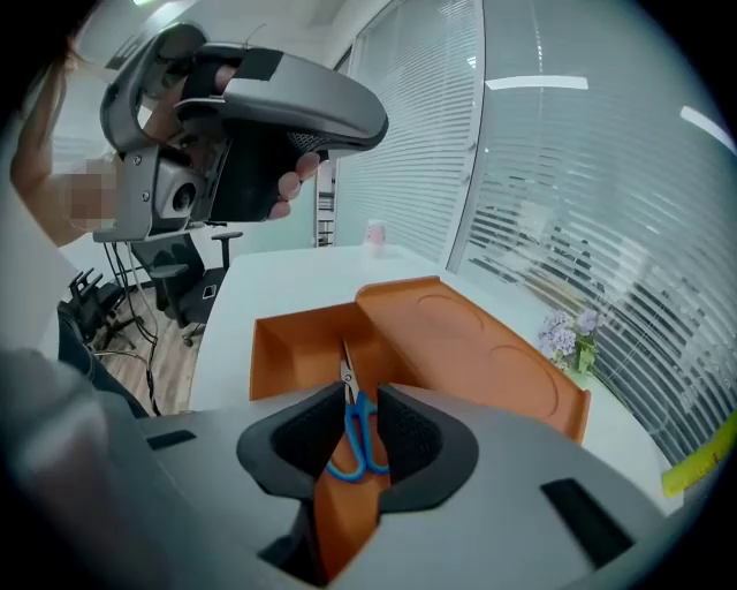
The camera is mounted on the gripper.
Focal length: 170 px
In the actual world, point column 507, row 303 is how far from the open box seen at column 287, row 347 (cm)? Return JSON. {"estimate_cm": 48}
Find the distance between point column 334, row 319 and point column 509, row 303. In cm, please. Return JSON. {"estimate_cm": 42}
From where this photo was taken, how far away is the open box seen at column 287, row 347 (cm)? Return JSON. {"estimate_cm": 19}
